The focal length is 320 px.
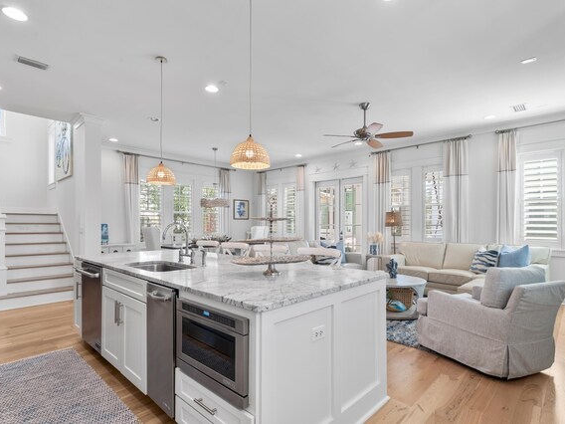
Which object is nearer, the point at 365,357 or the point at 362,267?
the point at 365,357

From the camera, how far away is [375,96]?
13.9ft

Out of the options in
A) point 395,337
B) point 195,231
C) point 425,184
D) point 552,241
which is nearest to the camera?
point 395,337

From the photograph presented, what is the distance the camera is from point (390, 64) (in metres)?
3.38

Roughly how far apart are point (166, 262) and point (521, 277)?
313cm

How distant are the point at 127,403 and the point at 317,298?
1.70 metres

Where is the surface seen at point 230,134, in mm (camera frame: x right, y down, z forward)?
(-1014, -1492, 6136)

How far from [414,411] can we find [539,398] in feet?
3.27

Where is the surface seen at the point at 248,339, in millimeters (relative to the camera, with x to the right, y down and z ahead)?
(-164, 606, 1509)

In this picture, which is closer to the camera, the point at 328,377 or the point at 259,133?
the point at 328,377

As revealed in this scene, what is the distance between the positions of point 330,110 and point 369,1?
7.87 feet

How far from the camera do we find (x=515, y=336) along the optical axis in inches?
101

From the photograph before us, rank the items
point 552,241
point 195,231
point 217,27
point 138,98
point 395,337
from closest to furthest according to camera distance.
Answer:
point 217,27, point 395,337, point 138,98, point 552,241, point 195,231

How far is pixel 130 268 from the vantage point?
2.49m

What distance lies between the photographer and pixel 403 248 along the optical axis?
6.29 meters

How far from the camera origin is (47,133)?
281 inches

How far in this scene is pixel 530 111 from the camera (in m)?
4.93

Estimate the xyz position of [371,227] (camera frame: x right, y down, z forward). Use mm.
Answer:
(1983, 342, 7147)

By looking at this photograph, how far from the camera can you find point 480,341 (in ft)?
8.97

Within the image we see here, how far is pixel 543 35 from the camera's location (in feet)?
9.48

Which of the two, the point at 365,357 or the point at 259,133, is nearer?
the point at 365,357

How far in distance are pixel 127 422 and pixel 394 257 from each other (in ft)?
16.3

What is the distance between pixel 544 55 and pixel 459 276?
3.06 meters
